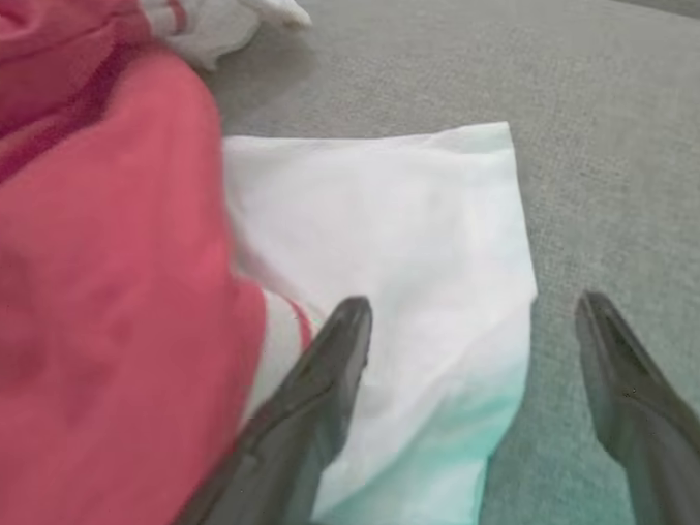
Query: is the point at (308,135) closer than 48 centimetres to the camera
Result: yes
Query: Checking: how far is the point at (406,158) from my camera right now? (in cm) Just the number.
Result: 16.2
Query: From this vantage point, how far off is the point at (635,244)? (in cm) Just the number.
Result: 14.3
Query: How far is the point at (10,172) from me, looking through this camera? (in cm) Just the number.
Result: 15.3
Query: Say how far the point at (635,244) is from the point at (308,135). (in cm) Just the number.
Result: 12.0
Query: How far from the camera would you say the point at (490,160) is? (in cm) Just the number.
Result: 15.7
